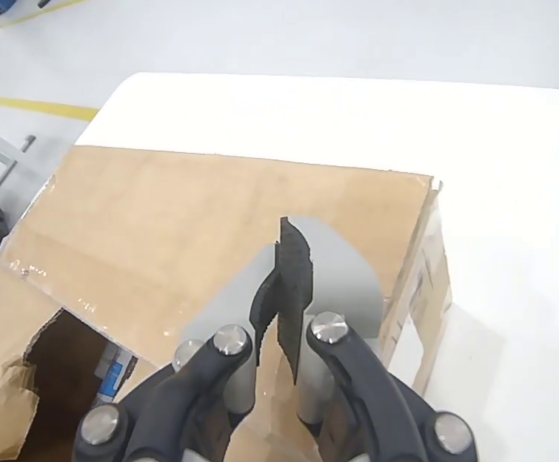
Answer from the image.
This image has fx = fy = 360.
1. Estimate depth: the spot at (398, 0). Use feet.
The depth of the spot at (398, 0) is 4.7 feet.
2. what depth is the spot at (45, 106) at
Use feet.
The spot at (45, 106) sits 8.9 feet from the camera.
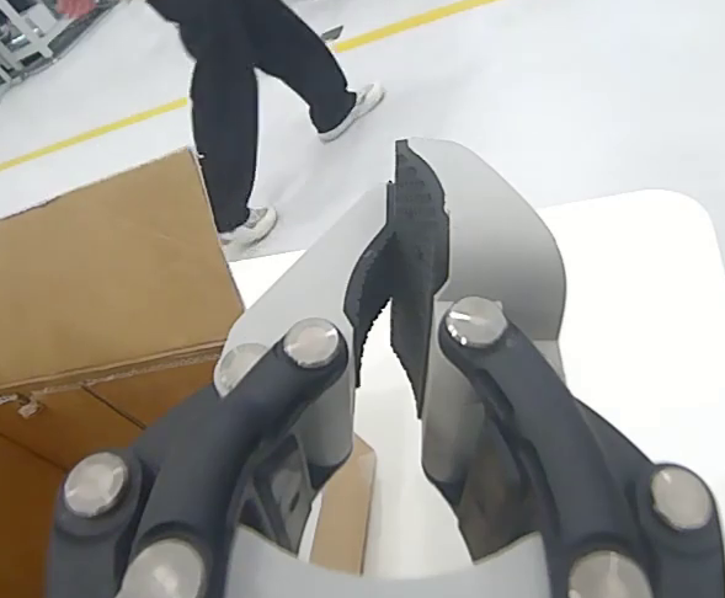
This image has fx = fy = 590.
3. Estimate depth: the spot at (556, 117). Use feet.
The depth of the spot at (556, 117) is 5.0 feet.
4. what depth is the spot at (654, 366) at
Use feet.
The spot at (654, 366) sits 1.3 feet from the camera.
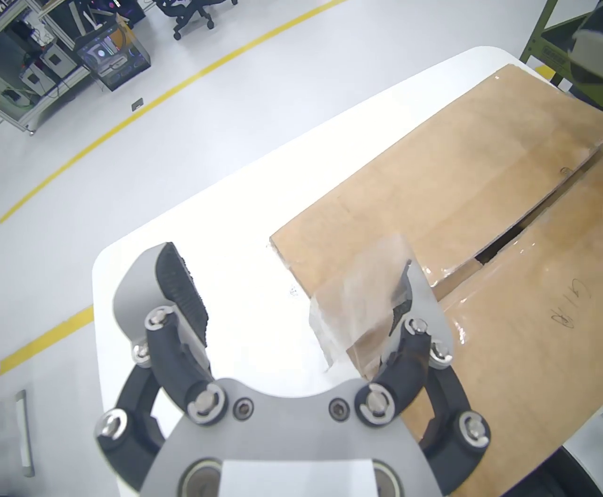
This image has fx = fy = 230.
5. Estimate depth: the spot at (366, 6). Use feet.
The depth of the spot at (366, 6) is 5.0 feet.
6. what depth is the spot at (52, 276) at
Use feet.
The spot at (52, 276) sits 4.6 feet from the camera.
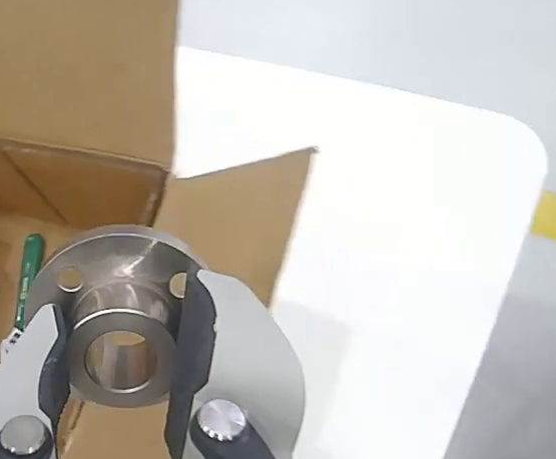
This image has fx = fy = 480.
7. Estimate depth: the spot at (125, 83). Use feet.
The depth of the spot at (125, 83) is 1.0 feet.
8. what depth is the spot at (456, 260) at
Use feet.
The spot at (456, 260) sits 1.6 feet from the camera.
